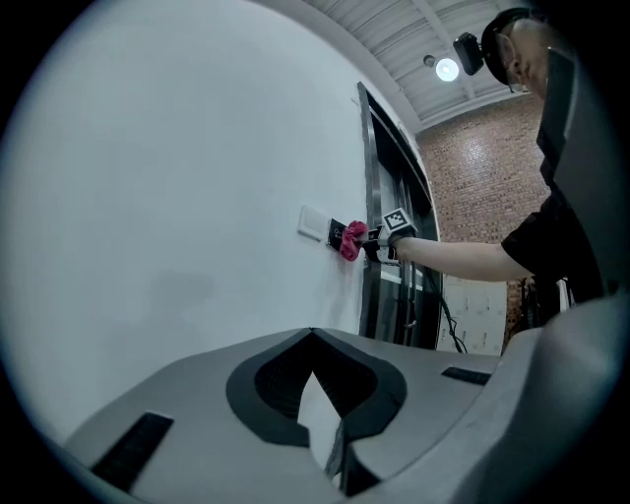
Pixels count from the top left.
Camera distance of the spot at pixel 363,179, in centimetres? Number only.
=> 64.9
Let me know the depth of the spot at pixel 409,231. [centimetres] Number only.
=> 39.0
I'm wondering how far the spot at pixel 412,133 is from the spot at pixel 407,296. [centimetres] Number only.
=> 385.4
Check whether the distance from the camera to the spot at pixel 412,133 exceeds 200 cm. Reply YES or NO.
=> YES
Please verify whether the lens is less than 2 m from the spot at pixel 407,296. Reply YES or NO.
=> YES
